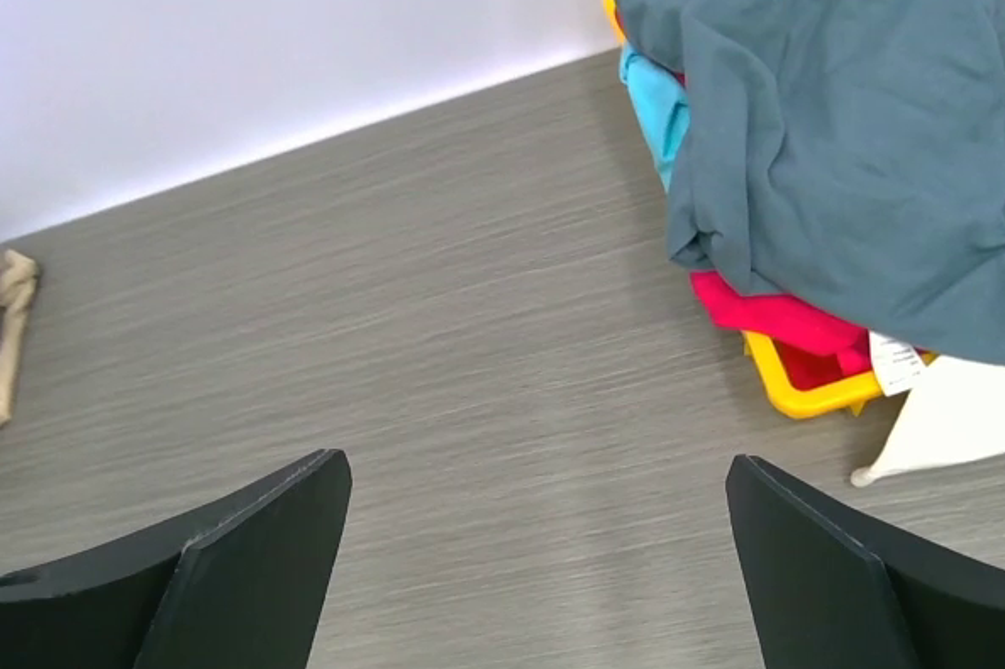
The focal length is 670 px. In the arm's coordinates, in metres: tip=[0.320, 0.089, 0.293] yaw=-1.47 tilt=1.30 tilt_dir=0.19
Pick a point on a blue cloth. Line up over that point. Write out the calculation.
Blue cloth: at (656, 93)
Spot straight below the gripper: (672, 606)
Gap right in the picture ~ 0.023 m (measured parallel to the ground, though from here the point appears left of the landing spot)
Gap up in the picture ~ 0.287 m
Picture right, in the arm's axes = (cos(yaw), sin(yaw)) = (cos(-1.47), sin(-1.47)) = (0.101, -0.995)
Picture up, in the arm's axes = (-sin(yaw), cos(yaw)) = (0.995, 0.101)
Move = gap right * picture right + gap up * picture up = 0.023 * (0.101, -0.995) + 0.287 * (0.995, 0.101) = (0.288, 0.006) m
Target = tip + move = (0.320, 0.089) + (0.288, 0.006) = (0.608, 0.095) m
Length of the move = sqrt(0.288**2 + 0.006**2) = 0.288 m
Lined up to begin with (within 0.02 m)? 0.288 >= 0.02, so no
